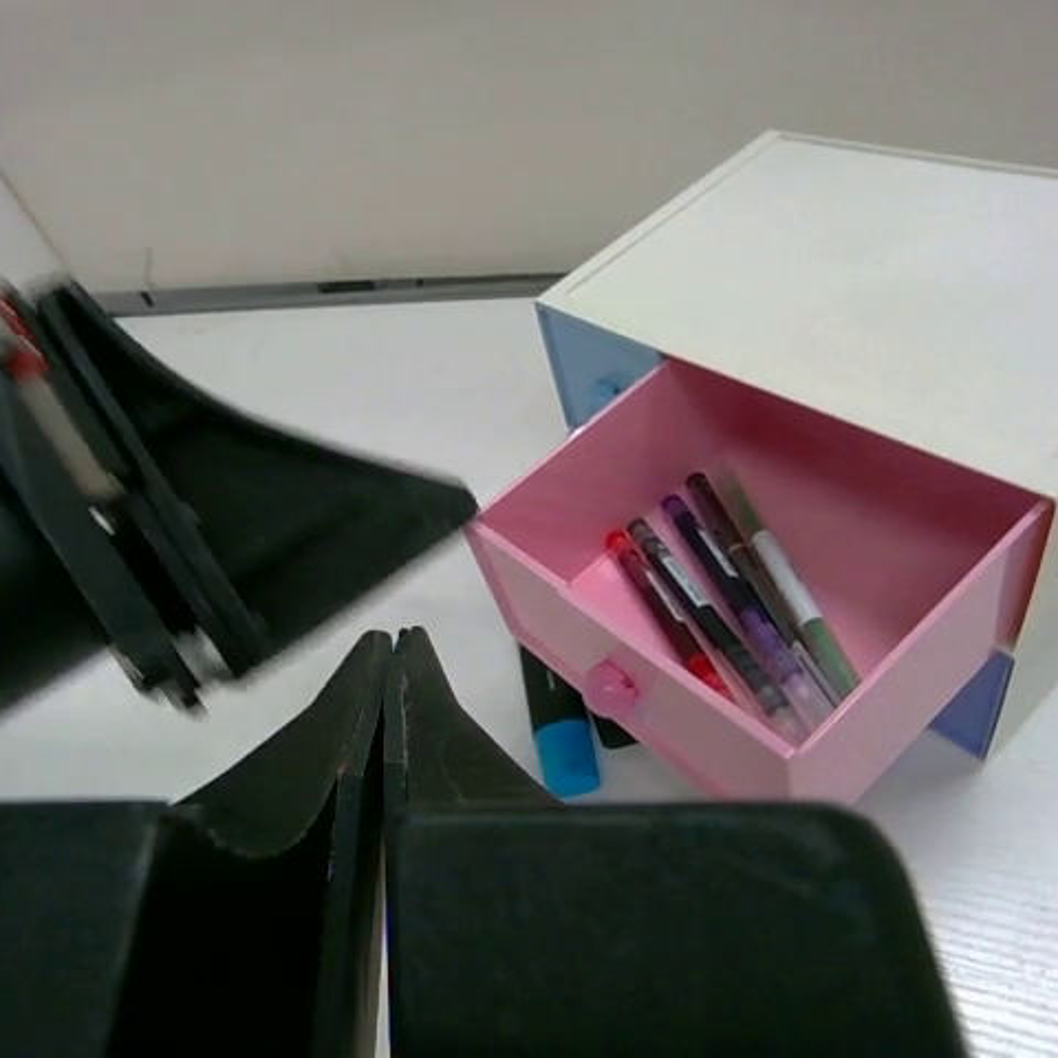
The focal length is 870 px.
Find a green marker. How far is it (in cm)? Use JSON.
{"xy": [768, 552], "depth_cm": 34.4}
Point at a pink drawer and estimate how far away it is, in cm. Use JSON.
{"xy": [915, 552], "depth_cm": 33.2}
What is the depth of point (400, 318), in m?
0.746
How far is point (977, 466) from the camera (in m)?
0.266
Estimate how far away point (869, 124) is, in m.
0.558
